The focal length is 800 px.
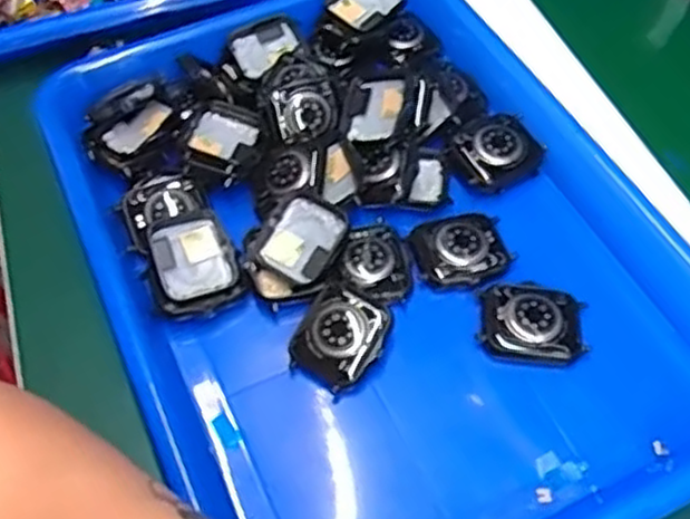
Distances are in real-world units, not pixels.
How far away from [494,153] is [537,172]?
25 mm

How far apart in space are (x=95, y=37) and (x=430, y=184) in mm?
217

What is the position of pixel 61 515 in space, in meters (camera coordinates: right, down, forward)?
(-0.094, 0.084, 0.266)

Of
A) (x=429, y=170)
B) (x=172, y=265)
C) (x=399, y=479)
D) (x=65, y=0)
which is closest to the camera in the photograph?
(x=399, y=479)

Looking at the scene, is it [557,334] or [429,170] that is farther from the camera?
[429,170]

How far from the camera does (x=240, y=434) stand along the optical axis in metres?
0.35

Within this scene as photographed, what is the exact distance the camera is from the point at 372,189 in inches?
15.76

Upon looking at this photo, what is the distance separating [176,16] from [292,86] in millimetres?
95

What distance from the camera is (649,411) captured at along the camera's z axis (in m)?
0.36

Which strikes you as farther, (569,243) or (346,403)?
(569,243)

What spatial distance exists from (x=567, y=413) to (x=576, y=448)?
0.01m

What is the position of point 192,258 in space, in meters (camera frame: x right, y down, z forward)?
(-0.074, -0.001, 0.382)

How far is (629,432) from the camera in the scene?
1.150 ft

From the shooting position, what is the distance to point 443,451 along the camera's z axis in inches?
13.61

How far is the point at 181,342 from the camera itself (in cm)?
36.4

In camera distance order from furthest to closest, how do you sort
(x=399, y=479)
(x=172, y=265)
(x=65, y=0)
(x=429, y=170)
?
(x=65, y=0)
(x=429, y=170)
(x=172, y=265)
(x=399, y=479)

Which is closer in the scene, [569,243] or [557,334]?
[557,334]

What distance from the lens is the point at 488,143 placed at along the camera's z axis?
410mm

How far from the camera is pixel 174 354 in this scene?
0.36 metres

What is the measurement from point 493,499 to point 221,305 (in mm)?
145

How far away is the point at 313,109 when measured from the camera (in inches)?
16.46

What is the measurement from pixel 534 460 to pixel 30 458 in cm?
20.0

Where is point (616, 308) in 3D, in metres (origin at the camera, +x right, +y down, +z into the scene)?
(0.127, 0.022, 0.386)
